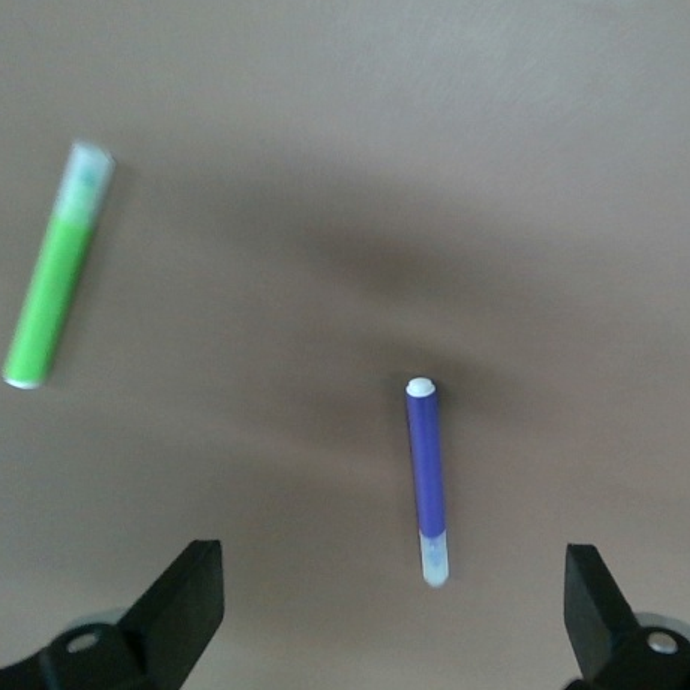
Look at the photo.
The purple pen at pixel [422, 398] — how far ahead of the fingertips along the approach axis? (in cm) 13.8 cm along the approach axis.
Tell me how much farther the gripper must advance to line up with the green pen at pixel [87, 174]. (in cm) 11.3 cm forward.
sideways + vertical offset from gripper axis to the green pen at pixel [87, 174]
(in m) It's 0.149 m to the left and 0.128 m up in the gripper's frame.
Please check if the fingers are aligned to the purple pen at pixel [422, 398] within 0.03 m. Yes.
